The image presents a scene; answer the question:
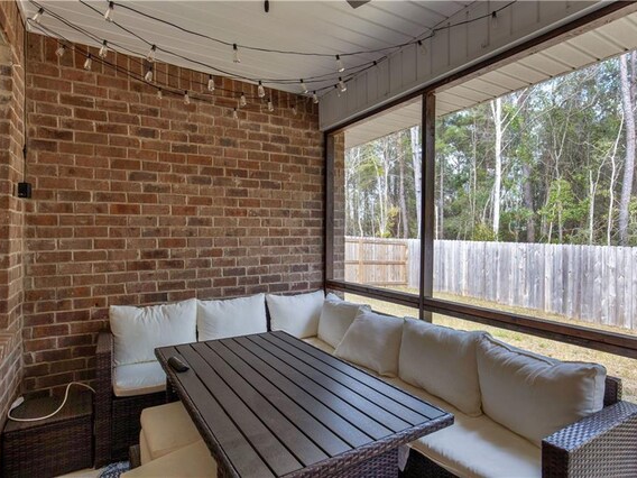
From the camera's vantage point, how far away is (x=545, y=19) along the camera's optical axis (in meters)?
1.98

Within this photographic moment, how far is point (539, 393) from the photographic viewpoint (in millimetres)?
1691

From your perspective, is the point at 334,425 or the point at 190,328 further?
the point at 190,328

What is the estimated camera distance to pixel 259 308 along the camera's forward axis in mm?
3296

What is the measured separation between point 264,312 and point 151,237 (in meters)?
1.16

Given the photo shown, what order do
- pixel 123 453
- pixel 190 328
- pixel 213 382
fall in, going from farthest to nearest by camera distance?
pixel 190 328 → pixel 123 453 → pixel 213 382

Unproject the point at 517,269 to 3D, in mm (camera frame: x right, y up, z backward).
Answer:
(1466, -227, -2730)

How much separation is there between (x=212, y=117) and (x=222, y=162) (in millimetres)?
414

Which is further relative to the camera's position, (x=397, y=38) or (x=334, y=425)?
(x=397, y=38)

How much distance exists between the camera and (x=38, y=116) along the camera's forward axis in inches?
105

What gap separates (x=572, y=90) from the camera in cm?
262

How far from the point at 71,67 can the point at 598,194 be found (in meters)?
3.76

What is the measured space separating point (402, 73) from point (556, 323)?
6.90ft

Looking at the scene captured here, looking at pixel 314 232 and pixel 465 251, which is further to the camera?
pixel 314 232

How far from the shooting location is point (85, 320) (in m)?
2.85

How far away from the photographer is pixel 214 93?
3371mm

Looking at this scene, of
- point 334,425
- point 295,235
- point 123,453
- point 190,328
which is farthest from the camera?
point 295,235

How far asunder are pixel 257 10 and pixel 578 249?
8.34 feet

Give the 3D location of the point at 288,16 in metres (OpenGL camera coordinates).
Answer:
(-0.20, 1.46, -2.41)

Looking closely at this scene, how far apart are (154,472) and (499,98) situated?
133 inches

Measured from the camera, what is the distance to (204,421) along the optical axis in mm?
1420

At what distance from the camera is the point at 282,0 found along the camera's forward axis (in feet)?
7.35

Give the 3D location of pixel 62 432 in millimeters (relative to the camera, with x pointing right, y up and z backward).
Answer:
(-1600, -1207, -2275)
